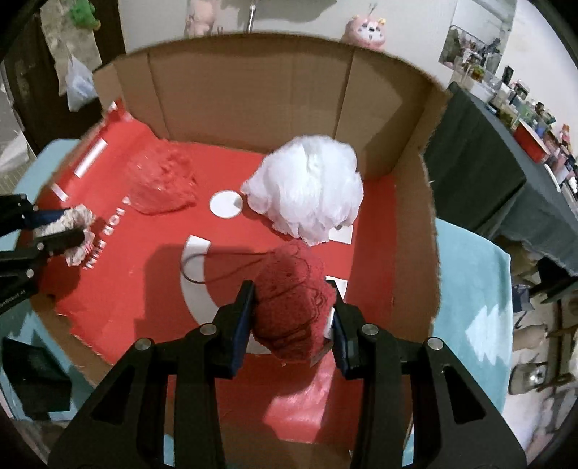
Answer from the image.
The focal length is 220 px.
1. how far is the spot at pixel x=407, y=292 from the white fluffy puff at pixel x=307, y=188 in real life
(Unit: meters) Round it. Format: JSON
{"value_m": 0.09}
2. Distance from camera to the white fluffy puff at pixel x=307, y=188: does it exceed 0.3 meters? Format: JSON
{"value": false}
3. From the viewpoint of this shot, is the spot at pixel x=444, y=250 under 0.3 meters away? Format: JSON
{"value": true}
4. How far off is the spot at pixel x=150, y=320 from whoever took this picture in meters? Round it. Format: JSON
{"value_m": 0.14}
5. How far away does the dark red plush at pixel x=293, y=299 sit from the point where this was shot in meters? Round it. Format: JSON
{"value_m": 0.09}
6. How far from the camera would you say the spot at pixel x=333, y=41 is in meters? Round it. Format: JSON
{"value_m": 0.12}
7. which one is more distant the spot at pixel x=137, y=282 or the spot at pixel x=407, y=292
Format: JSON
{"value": "spot at pixel x=137, y=282"}
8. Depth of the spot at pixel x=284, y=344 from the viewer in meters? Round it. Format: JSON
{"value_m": 0.08}
